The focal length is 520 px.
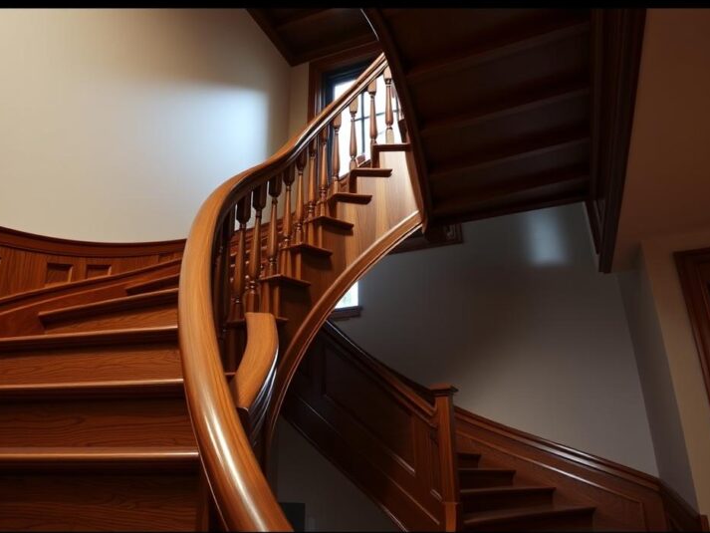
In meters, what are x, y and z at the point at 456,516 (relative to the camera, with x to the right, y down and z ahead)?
(0.52, 1.29, 2.70)

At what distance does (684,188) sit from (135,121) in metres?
3.15

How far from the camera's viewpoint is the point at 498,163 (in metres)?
2.56

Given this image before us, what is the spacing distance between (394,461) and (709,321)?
1.73 m

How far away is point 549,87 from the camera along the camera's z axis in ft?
6.91

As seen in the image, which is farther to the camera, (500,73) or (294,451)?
(294,451)

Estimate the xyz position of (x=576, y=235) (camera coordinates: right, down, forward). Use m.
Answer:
(1.79, -0.25, 4.30)

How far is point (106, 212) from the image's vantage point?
10.1ft

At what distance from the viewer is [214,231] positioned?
4.76 feet

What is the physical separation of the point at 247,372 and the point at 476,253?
3.73 m

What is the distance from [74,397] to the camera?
1.41 meters

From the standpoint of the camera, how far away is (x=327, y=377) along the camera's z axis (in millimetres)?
3297

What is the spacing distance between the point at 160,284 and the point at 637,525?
3.33 metres

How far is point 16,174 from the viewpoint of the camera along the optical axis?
8.60 feet

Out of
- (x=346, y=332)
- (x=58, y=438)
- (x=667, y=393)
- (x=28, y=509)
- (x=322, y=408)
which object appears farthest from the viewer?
(x=346, y=332)

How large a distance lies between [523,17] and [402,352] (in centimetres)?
326

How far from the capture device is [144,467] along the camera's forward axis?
1.10 metres

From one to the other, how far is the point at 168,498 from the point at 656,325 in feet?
8.03

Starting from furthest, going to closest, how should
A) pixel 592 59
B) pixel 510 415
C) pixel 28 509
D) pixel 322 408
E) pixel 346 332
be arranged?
pixel 346 332
pixel 510 415
pixel 322 408
pixel 592 59
pixel 28 509

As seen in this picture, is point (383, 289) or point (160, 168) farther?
point (383, 289)

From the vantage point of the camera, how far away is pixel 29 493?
1.14 m

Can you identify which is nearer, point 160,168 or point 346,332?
point 160,168

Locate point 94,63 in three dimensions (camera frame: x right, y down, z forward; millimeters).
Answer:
(-1650, -1282, 3216)
